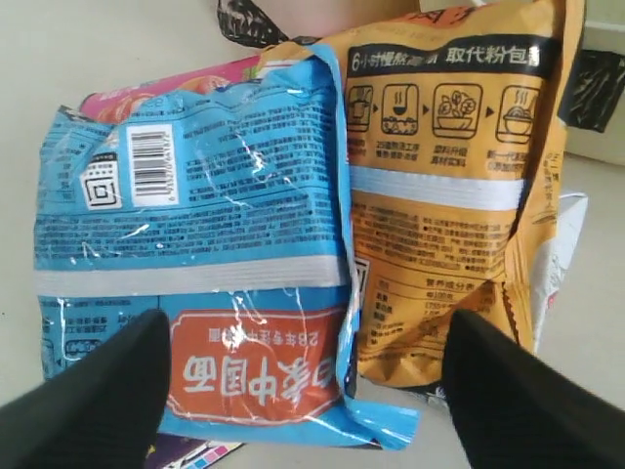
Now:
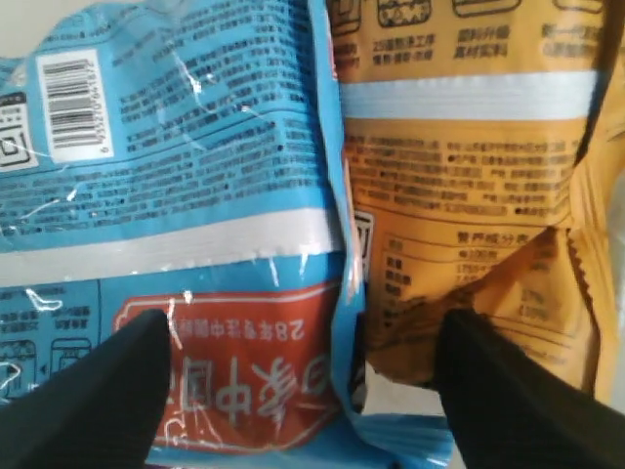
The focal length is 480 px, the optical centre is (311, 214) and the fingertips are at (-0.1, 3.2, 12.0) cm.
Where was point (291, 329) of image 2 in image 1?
[309, 338]
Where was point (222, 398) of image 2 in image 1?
[253, 386]
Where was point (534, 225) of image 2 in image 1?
[478, 278]
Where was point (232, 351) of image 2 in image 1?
[263, 352]
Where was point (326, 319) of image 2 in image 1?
[334, 332]
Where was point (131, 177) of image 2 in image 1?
[190, 220]
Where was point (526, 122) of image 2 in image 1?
[475, 210]
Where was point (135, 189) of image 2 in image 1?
[193, 229]
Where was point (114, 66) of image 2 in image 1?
[184, 138]
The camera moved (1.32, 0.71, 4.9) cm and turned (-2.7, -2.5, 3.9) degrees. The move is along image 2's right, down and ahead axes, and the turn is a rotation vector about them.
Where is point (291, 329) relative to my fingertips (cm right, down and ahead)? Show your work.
Same point in image 1: (309, 338)
Lens distortion: small
With the camera's turn undone = (309, 338) rotated by (2.7, 2.5, -3.9) degrees = (337, 313)
Parallax in x = 337 - 291 = 46 px
Pixels from centre = 337 - 311 = 26 px
Depth = (focal length · move right - pixels from centre · move ahead) / parallax = (480 · 1.32 - 26 · 4.9) / 46 = (633.6 - 127.4) / 46 = 506.2 / 46 = 11.0 cm
Right of the camera = (x - centre x) · depth / focal length = (291 - 311) · 11.0 / 480 = -0.5 cm
Down from the camera = (y - centre y) · depth / focal length = (329 - 214) · 11.0 / 480 = 2.6 cm
From the fingertips = (right, down, depth) - fingertips = (-0.5, 2.6, 11.0) - (-0.1, 3.2, 12.0) = (-0.4, -0.6, -1.0) cm
Would the fingertips close on that exact spot? yes
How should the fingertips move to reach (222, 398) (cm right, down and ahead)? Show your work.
Same point in image 1: (253, 386)
Lens distortion: small
With the camera's turn undone = (253, 386) rotated by (2.7, 2.5, -3.9) degrees = (286, 363)
Parallax in x = 286 - 222 = 64 px
Pixels from centre = 286 - 311 = -25 px
Depth = (focal length · move right - pixels from centre · move ahead) / parallax = (480 · 1.32 - (-25) · 4.9) / 64 = (633.6 - (-122.5)) / 64 = 756.1 / 64 = 11.8 cm
Right of the camera = (x - centre x) · depth / focal length = (222 - 311) · 11.8 / 480 = -2.2 cm
Down from the camera = (y - centre y) · depth / focal length = (398 - 214) · 11.8 / 480 = 4.5 cm
From the fingertips = (right, down, depth) - fingertips = (-2.2, 4.5, 11.8) - (-0.1, 3.2, 12.0) = (-2.1, 1.3, -0.2) cm
Would the fingertips close on that exact spot? maybe
